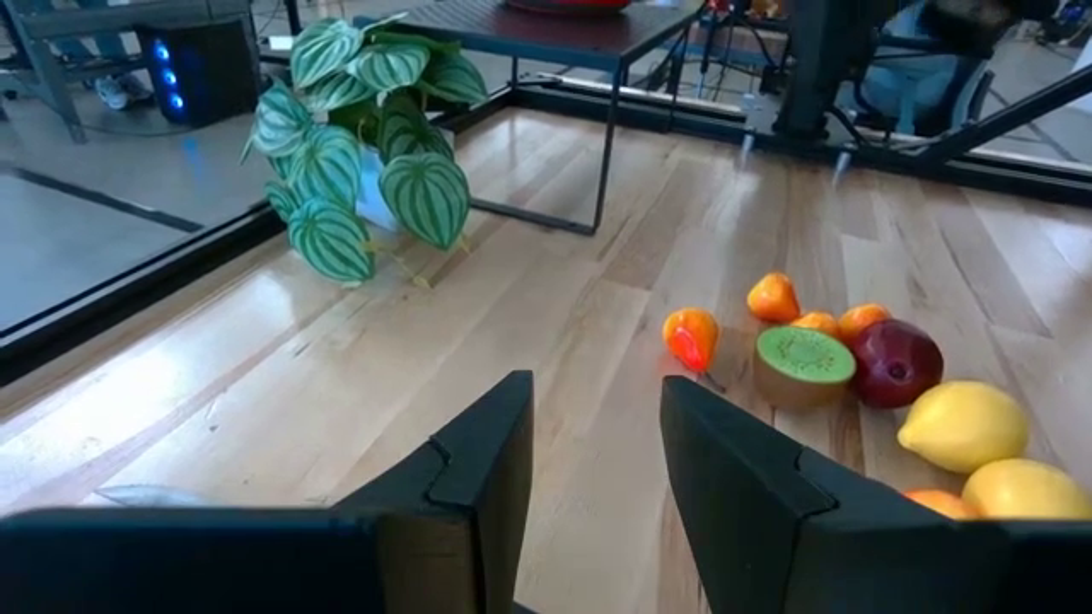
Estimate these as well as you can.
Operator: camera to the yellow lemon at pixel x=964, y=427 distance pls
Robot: 25.3 cm
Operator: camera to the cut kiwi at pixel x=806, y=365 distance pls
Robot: 28.2 cm
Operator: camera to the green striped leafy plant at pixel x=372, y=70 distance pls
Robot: 35.6 cm
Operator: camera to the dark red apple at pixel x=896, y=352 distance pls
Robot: 28.6 cm
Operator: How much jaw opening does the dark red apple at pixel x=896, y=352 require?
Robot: 4.2 cm
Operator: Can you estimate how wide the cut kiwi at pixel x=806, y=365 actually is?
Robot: 4.9 cm
